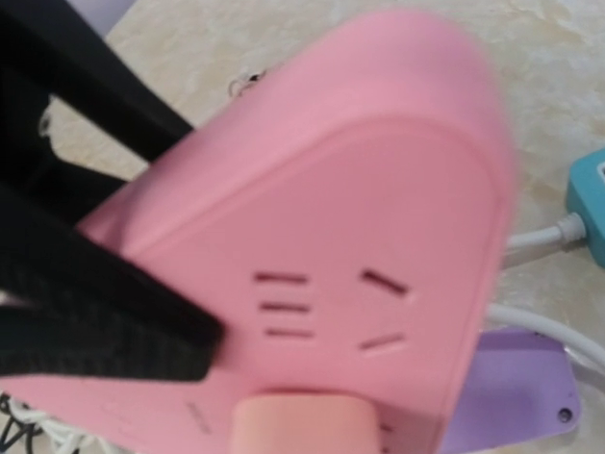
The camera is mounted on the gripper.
| the plug at [302, 427] depth | 7.8 centimeters. |
| the surface at [290, 220] distance from viewpoint | 5.7 centimeters. |
| closer one (the surface at [561, 336], the surface at [141, 371]) | The surface at [141, 371]. |
| the surface at [181, 315] depth from viewpoint | 7.0 centimeters. |
| the surface at [69, 418] z distance from camera | 11.7 centimeters. |
| line length the plug at [302, 427] to the surface at [601, 188] | 19.7 centimeters. |
| the surface at [69, 418] → the surface at [181, 315] length | 7.4 centimeters. |
